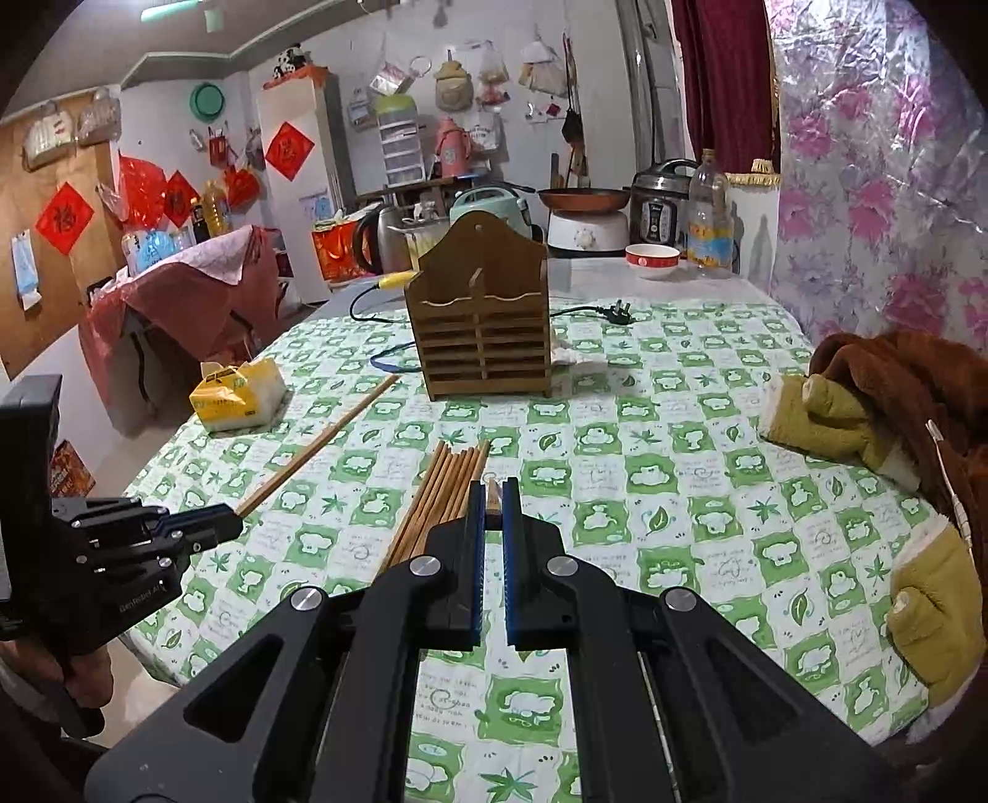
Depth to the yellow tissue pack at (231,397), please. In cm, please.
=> Around 40.6 centimetres.
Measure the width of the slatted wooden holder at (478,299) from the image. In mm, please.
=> It's about 143 millimetres across.
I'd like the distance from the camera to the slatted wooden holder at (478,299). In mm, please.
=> About 366 millimetres from the camera.
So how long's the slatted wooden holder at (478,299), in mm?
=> 201 millimetres end to end.
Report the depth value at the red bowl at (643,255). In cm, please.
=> Around 69.5 centimetres.
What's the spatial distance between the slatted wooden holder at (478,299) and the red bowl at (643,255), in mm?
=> About 495 millimetres, straight-line.
